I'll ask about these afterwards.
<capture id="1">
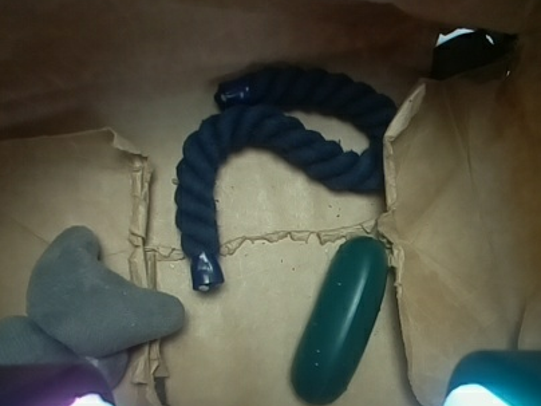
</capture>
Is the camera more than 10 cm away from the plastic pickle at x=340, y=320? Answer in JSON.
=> {"answer": true}
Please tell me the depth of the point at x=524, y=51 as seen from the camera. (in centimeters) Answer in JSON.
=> {"answer_cm": 16.4}
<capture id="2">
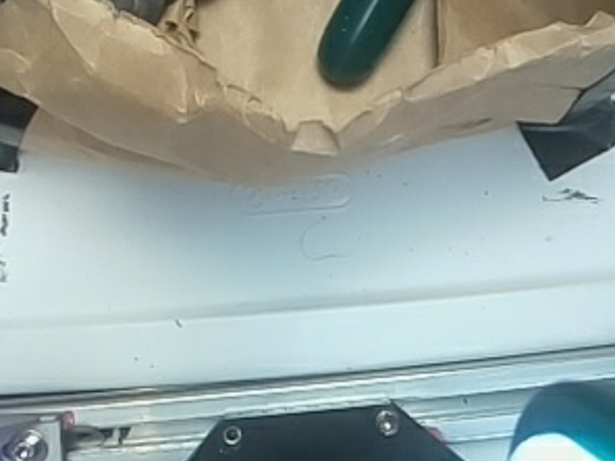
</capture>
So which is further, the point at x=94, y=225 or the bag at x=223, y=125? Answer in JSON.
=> {"answer": "point at x=94, y=225"}
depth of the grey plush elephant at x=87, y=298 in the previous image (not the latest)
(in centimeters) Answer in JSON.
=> {"answer_cm": 14.7}
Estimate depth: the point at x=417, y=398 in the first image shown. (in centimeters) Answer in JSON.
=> {"answer_cm": 17.5}
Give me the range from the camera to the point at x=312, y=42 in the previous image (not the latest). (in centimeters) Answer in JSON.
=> {"answer_cm": 20.3}
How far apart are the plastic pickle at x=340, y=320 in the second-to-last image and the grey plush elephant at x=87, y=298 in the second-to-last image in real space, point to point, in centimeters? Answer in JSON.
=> {"answer_cm": 9.5}
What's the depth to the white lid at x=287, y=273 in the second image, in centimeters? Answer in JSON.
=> {"answer_cm": 28.2}
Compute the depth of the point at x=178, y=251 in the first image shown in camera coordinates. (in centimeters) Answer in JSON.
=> {"answer_cm": 18.9}
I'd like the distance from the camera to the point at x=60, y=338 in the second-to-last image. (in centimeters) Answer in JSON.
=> {"answer_cm": 14.2}
